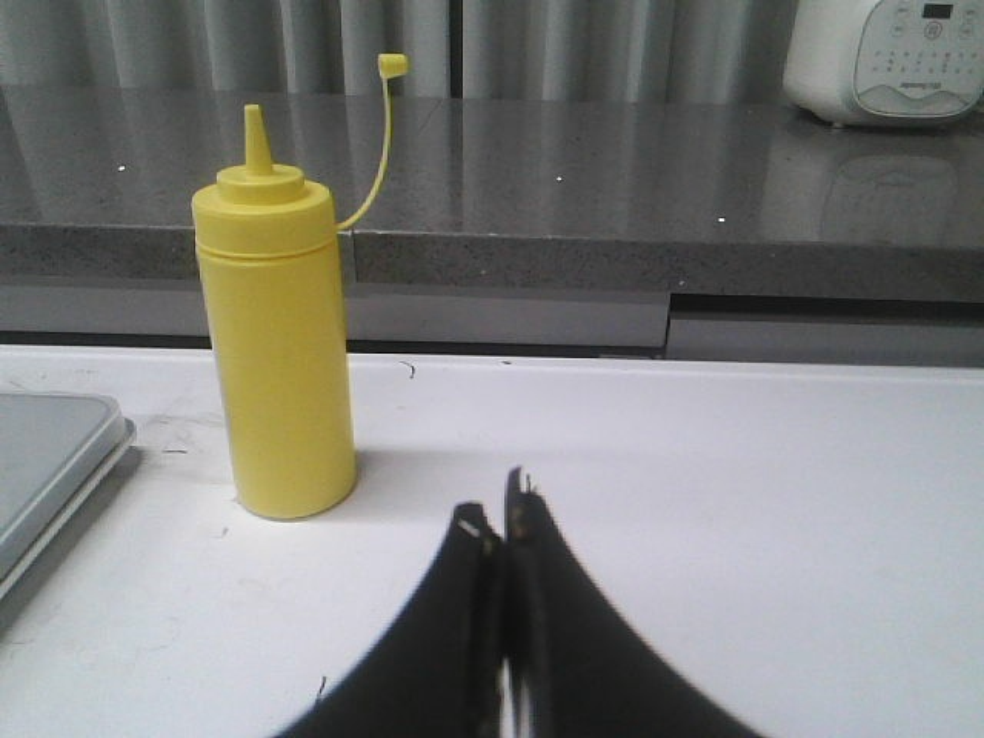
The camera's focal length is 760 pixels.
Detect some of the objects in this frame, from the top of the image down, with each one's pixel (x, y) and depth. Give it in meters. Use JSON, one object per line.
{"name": "white rice cooker", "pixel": [849, 62], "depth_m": 0.830}
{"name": "yellow squeeze bottle", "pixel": [268, 252], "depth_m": 0.324}
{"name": "gray tray", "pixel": [56, 448], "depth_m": 0.383}

